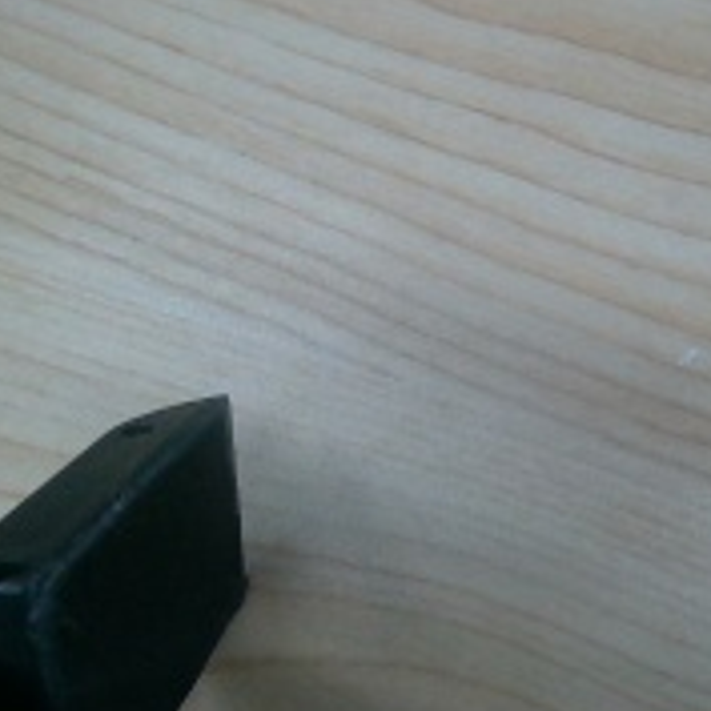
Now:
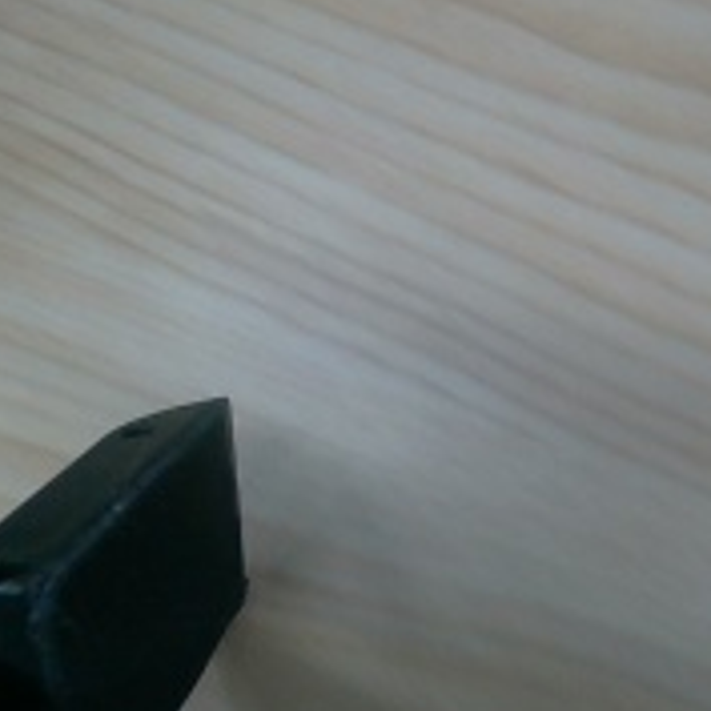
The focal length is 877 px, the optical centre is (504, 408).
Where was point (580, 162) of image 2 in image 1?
[442, 111]
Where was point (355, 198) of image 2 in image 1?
[222, 156]
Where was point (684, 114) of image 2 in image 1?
[545, 60]
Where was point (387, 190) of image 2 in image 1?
[253, 147]
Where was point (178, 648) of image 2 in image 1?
on the gripper
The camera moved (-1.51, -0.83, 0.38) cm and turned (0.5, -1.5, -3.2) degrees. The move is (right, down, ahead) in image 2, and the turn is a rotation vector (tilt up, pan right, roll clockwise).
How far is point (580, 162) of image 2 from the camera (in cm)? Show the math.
Same point in image 1: (442, 111)
Lens distortion: small
Corrected for the turn = (442, 111) rotated by (-0.5, 1.5, 3.2) degrees = (482, 118)
Disparity in x = 482 - 580 = -98 px
Pixels from centre = 482 - 504 = -22 px
Depth = (focal length × move right - pixels from centre × move ahead) / disparity = (877 × (-1.51) - (-22) × 0.38) / (-98) = (-1324.27 - (-8.36)) / (-98) = -1315.91 / (-98) = 13.4 cm
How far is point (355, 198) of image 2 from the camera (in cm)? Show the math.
Same point in image 1: (222, 156)
Lens distortion: small
Corrected for the turn = (222, 156) rotated by (-0.5, 1.5, 3.2) degrees = (262, 152)
Disparity in x = 262 - 355 = -93 px
Pixels from centre = 262 - 504 = -242 px
Depth = (focal length × move right - pixels from centre × move ahead) / disparity = (877 × (-1.51) - (-242) × 0.38) / (-93) = (-1324.27 - (-91.96)) / (-93) = -1232.31 / (-93) = 13.3 cm
